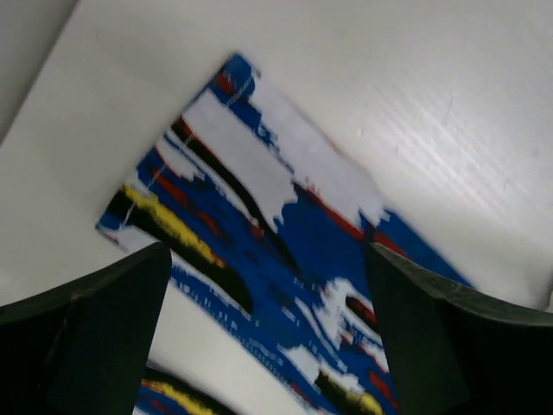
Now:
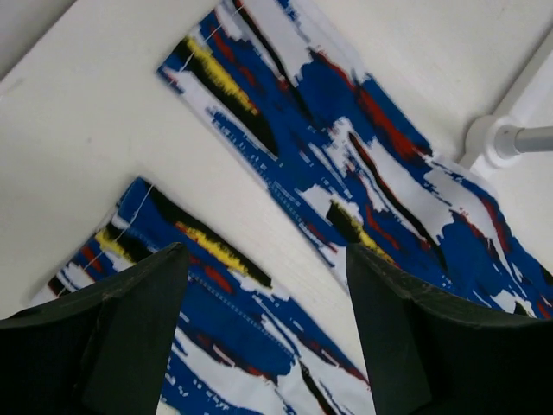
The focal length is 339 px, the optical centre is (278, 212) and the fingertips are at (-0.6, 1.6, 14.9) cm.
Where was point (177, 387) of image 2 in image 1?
out of view
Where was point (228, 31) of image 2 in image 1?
[177, 170]
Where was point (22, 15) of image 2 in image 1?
out of view
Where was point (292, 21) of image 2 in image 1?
[267, 146]
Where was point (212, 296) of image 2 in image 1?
out of view
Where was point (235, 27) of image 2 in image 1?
[186, 163]
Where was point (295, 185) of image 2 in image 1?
[276, 340]
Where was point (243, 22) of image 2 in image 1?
[195, 157]
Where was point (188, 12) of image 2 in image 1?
[123, 154]
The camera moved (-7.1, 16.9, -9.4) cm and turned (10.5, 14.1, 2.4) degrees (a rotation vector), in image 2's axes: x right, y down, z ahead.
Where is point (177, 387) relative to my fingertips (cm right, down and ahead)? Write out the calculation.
Same point in image 1: out of view, so can't triangulate
Depth ≈ 30.6 cm
Right of the camera ≈ -9.3 cm
Down from the camera ≈ 16.0 cm
Offset = (right, down, depth) - fingertips = (-9.3, 16.0, 30.6) - (-0.6, 1.6, 14.9) = (-8.7, 14.4, 15.7) cm
Would the fingertips close on that exact spot? no
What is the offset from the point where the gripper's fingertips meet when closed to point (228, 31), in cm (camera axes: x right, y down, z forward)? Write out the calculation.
Same point in image 1: (177, 170)
Lens distortion: small
Corrected for the turn = (177, 170) rotated by (-10.5, -14.1, -2.4) degrees = (77, 238)
Disparity in y = 238 - 31 = 207 px
Pixels from centre = 238 - 212 = 26 px
Depth = (focal length · move down - pixels from centre · move ahead) / disparity = (339 · 16.9 - 26 · (-9.4)) / 207 = (5729.1 - (-244.4)) / 207 = 5973.5 / 207 = 28.9 cm
Right of the camera = (x - centre x) · depth / focal length = (228 - 278) · 28.9 / 339 = -4.3 cm
Down from the camera = (y - centre y) · depth / focal length = (31 - 212) · 28.9 / 339 = -15.4 cm
Offset = (right, down, depth) - fingertips = (-4.3, -15.4, 28.9) - (-0.6, 1.6, 14.9) = (-3.7, -17.0, 14.0) cm
Would the fingertips close on that exact spot? no
